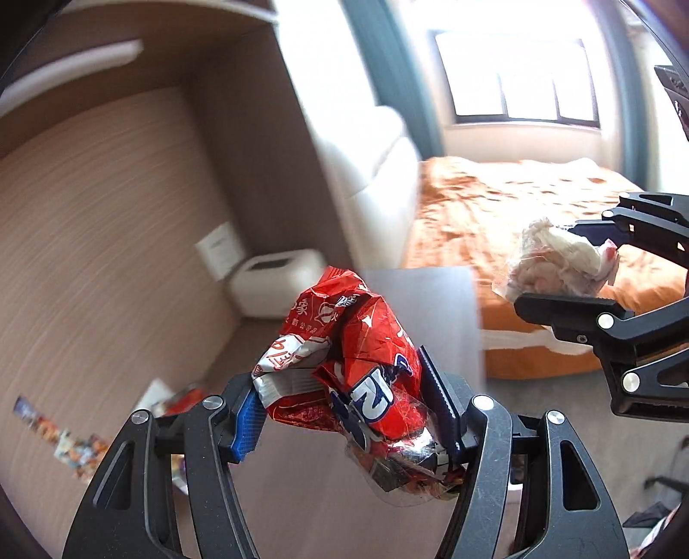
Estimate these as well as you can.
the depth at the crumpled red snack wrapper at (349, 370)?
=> Somewhere near 80 mm.
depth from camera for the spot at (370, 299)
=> It's roughly 99 mm from the lens.
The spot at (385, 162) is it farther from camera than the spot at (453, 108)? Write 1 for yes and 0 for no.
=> 0
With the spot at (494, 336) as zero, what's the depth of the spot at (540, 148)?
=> That's about 947 mm.
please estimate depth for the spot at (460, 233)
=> 1051 mm from the camera.
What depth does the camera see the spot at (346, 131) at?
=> Its depth is about 709 mm.
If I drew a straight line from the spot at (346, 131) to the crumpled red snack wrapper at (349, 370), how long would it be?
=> About 804 mm, straight-line.
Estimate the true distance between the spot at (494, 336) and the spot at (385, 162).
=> ~811 mm
